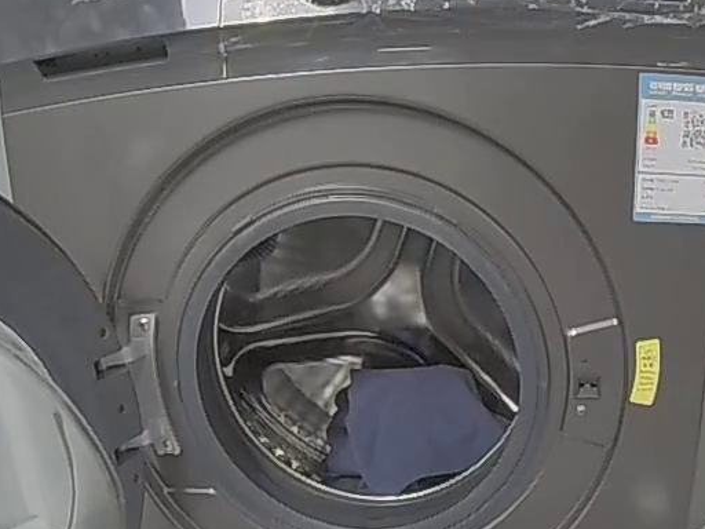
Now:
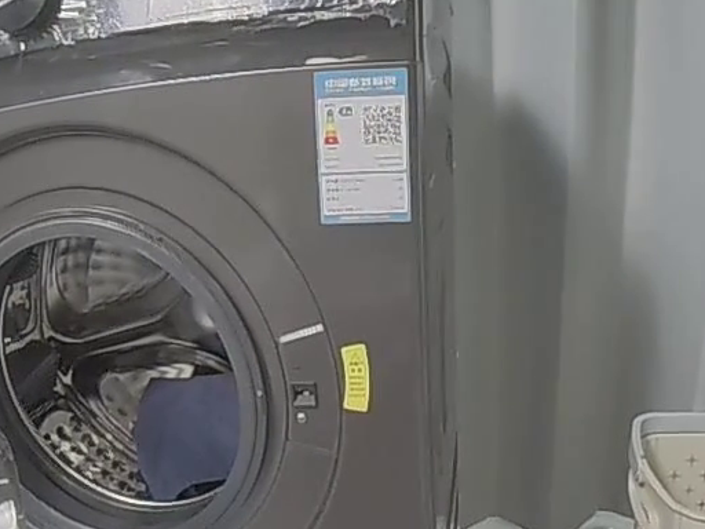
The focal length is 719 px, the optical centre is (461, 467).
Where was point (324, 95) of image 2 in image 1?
[647, 96]
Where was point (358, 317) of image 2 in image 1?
[656, 313]
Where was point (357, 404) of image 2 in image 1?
[643, 398]
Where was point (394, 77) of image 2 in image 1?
out of view
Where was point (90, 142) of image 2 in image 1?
[386, 118]
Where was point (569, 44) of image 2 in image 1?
out of view
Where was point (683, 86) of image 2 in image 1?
out of view
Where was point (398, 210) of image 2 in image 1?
out of view
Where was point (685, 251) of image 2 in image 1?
out of view
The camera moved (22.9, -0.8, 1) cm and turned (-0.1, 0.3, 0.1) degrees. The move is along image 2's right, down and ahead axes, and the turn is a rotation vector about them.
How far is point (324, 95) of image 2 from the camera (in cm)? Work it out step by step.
Same point in image 1: (647, 96)
Lens distortion: too large to triangulate
Depth by eye ≈ 47.1 cm
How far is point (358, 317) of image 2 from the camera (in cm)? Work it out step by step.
Same point in image 1: (656, 313)
Lens distortion: small
With the camera's turn undone = (656, 313) rotated by (0.1, -0.3, -0.1) degrees = (652, 312)
Shift in x = 652 - 358 = 294 px
Pixels from centre = 652 - 461 = 191 px
Depth = (focal length * move right - pixels from centre * move ahead) / shift = (719 * 22.9 - 191 * 1) / 294 = (16465.1 - 191) / 294 = 16274.1 / 294 = 55.4 cm
